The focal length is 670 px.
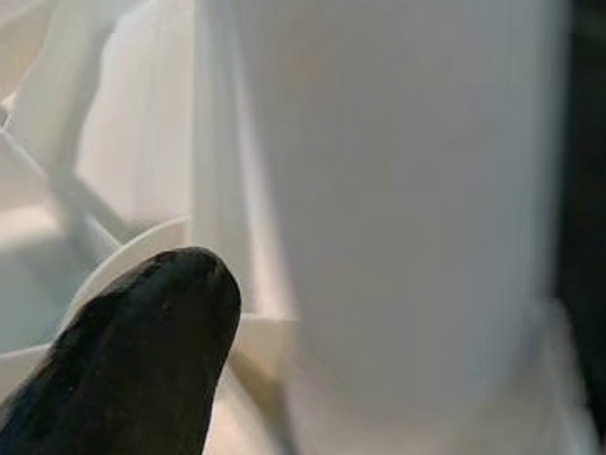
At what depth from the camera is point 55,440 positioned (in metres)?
0.06

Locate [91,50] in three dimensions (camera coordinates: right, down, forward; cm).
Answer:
(-11.4, -9.6, 36.5)

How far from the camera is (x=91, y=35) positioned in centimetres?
37.9

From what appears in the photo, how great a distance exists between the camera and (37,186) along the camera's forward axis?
27.1cm

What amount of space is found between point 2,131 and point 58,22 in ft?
0.42

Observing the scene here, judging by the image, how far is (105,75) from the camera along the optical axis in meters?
0.34

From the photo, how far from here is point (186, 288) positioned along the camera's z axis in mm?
91

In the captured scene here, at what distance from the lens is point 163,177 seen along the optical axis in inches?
10.73

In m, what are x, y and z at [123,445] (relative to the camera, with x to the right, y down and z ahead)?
(-0.018, 0.021, 0.071)

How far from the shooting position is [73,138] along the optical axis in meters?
0.30

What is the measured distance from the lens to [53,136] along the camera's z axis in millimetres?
296

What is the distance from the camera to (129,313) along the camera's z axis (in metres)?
0.08

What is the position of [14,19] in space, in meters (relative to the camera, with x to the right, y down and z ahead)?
(-0.166, -0.120, 0.390)
